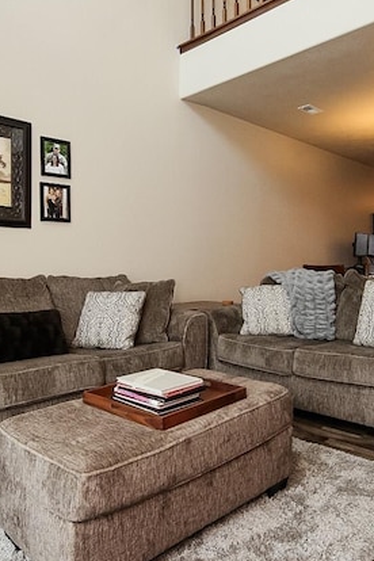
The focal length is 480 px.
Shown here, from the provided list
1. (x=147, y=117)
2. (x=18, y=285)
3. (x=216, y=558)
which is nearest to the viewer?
(x=216, y=558)

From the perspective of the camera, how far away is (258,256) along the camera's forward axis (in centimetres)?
549

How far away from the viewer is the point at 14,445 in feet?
5.14

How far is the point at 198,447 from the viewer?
1618mm

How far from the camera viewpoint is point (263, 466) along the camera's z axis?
1924 mm

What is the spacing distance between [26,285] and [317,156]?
4688 millimetres

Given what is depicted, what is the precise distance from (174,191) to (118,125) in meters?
0.83

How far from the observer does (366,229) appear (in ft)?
25.4

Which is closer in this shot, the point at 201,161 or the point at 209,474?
the point at 209,474

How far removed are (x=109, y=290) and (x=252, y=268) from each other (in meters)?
2.28

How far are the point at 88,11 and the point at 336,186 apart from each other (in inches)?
176

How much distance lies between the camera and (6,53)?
3.22m

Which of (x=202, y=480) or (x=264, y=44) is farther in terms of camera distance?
(x=264, y=44)

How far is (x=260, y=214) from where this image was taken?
5.50m

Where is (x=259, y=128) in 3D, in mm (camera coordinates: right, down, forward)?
(849, -1783, 5409)

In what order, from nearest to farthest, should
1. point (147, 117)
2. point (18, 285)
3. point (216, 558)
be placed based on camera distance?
1. point (216, 558)
2. point (18, 285)
3. point (147, 117)

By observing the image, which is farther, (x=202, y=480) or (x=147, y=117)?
(x=147, y=117)

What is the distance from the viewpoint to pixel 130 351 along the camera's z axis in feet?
10.1

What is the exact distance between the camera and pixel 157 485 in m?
1.49

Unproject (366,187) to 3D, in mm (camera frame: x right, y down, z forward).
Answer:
(2949, -1549, 7650)

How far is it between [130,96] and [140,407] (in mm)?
3037

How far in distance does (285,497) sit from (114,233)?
8.38ft

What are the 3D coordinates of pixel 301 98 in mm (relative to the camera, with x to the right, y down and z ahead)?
(1105, -1762, 4455)
